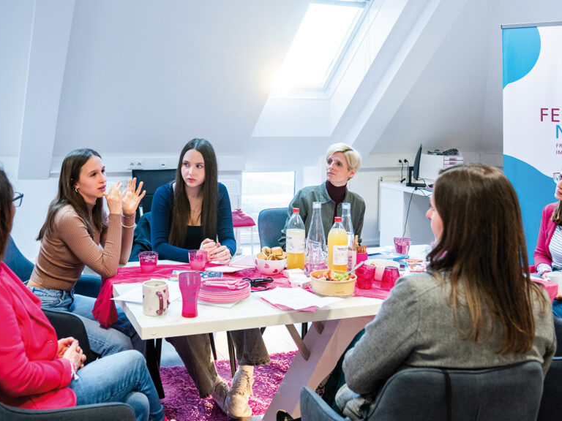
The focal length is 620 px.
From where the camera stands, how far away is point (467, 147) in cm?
602

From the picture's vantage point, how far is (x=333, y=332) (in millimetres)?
2290

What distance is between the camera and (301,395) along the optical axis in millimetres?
1759

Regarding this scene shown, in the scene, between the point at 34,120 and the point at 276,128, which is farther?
the point at 276,128

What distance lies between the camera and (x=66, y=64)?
4112 millimetres

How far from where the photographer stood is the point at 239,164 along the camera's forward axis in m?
5.31

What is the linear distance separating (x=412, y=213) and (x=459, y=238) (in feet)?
13.7

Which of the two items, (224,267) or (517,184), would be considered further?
(517,184)

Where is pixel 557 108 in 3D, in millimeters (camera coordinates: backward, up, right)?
(-3554, 593, 1608)

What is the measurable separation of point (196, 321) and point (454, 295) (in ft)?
2.78

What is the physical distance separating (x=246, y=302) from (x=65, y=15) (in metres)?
2.33

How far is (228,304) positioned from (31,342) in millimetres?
633

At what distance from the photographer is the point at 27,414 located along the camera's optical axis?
1580 millimetres

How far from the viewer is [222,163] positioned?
5265 millimetres

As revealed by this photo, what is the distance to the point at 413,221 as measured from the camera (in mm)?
5574

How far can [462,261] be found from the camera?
1405mm

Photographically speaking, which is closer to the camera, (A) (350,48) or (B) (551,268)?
(B) (551,268)

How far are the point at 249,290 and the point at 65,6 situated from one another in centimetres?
225

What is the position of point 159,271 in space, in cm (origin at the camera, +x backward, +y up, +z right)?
(-255, -25, -50)

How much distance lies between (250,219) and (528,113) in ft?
7.02

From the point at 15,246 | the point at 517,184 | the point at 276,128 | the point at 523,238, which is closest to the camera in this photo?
the point at 523,238

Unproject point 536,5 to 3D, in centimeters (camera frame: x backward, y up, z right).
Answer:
(-451, 151, 188)

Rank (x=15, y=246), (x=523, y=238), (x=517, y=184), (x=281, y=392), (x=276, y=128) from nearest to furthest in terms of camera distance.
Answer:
(x=523, y=238) → (x=281, y=392) → (x=15, y=246) → (x=517, y=184) → (x=276, y=128)
